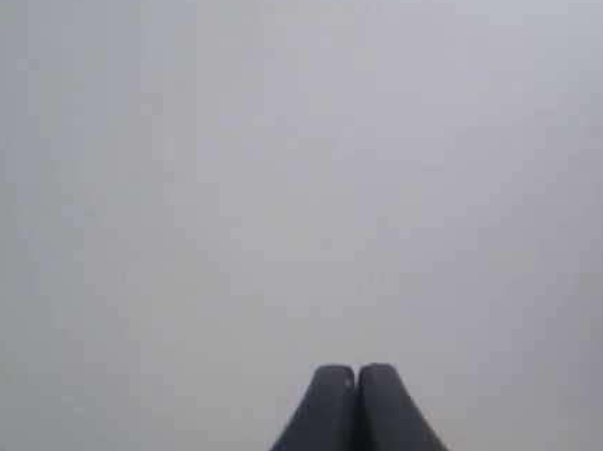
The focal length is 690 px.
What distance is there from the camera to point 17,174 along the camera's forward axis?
0.57m

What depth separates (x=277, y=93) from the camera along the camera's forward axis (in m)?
0.58

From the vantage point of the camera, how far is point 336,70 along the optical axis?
23.05 inches

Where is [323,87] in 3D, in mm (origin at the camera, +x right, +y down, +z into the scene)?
(19, -117, 587)

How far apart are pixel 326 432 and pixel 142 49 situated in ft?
1.69

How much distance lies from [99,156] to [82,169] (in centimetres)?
1.7

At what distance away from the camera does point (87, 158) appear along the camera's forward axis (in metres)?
0.58

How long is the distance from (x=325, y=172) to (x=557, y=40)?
23.8 centimetres

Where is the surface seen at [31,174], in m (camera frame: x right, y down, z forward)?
(-0.215, -0.041, 0.576)

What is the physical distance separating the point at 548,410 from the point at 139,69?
494mm

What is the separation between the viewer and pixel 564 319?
2.163ft

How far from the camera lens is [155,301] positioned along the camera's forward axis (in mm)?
610

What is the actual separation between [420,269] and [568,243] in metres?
0.15

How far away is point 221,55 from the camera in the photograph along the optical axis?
0.57 meters

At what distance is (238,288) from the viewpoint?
618 mm

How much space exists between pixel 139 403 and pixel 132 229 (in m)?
0.16

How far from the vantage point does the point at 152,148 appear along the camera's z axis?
580mm

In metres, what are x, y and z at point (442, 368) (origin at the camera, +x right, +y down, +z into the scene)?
(0.134, 0.137, 0.653)

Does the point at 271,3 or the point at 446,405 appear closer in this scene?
the point at 271,3
